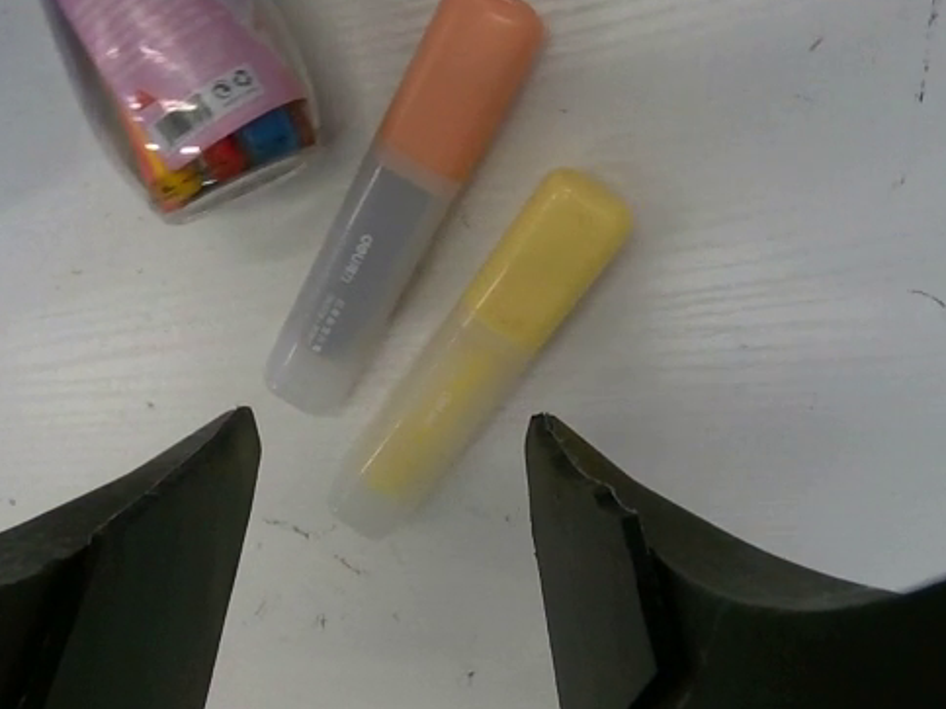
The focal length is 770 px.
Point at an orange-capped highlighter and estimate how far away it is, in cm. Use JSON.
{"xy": [481, 45], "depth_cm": 16.5}
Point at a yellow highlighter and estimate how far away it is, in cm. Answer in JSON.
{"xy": [571, 227], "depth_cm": 17.6}
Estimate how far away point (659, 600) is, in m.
0.07
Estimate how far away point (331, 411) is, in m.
0.22
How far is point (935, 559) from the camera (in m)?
0.20
